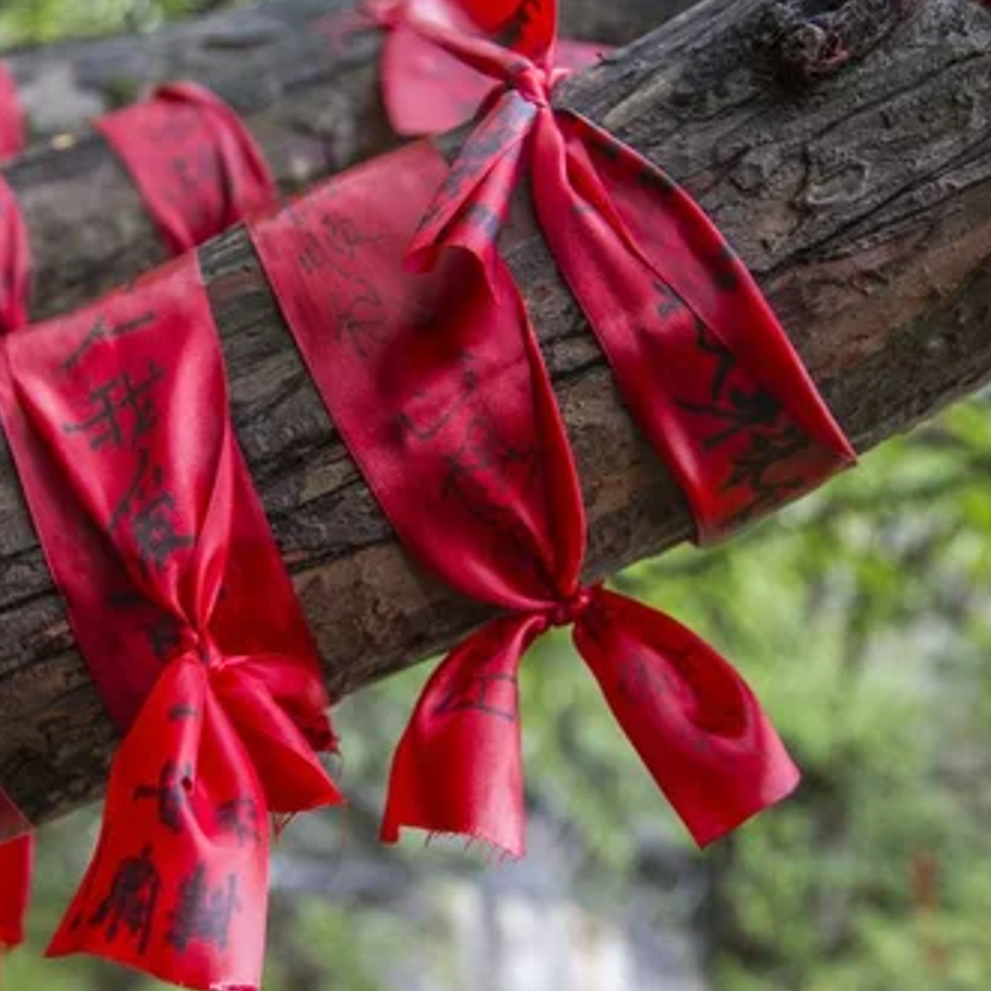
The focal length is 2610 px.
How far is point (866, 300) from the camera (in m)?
0.885
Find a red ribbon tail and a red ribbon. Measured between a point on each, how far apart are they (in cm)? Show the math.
Red ribbon tail: pixel (178, 848), depth ≈ 86.7 cm
Red ribbon: pixel (169, 627), depth ≈ 89.6 cm
Offset across the image ≈ 7.3 cm
Depth offset = 89.6 - 86.7 = 2.9 cm
Straight-line distance = √(offset across the image² + depth offset²) = √(7.3² + 2.9²) = 7.9 cm
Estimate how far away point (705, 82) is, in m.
0.910
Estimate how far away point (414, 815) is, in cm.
91.7
